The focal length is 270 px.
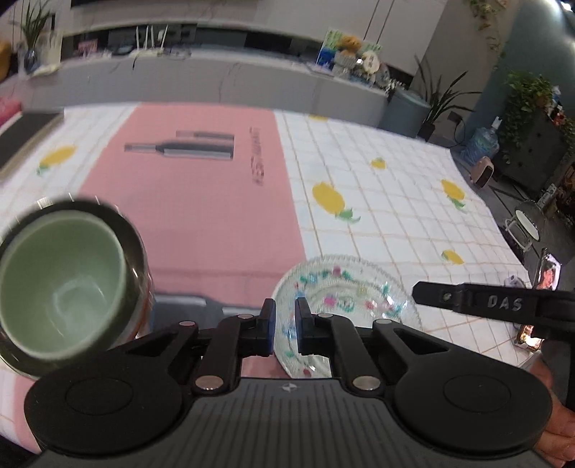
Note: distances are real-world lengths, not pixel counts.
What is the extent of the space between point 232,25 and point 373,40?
0.898 m

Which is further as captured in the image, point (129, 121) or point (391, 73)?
point (391, 73)

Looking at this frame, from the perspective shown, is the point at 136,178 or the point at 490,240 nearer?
the point at 136,178

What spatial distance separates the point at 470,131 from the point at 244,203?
8.344 feet

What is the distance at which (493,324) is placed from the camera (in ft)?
0.958

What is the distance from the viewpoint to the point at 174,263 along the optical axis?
24.3cm

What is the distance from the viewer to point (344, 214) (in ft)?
1.168

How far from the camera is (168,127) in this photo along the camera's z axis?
39.9 cm

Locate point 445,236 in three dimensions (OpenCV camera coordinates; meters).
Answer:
(0.261, -0.006, 0.392)

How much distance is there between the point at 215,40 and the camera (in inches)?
49.56

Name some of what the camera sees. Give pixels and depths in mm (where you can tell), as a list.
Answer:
- pink mat (201,201): 305 mm
- grey counter (216,83): 1243 mm
- clear glass plate (352,291)

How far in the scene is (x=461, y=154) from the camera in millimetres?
2020

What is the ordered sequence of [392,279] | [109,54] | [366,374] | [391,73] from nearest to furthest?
[366,374]
[392,279]
[109,54]
[391,73]

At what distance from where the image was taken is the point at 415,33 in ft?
4.155

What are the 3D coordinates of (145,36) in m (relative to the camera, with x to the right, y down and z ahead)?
(-0.825, -1.174, 1.048)

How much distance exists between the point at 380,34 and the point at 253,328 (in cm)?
191.3

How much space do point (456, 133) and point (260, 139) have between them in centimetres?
233.6

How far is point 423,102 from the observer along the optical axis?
4.172 feet
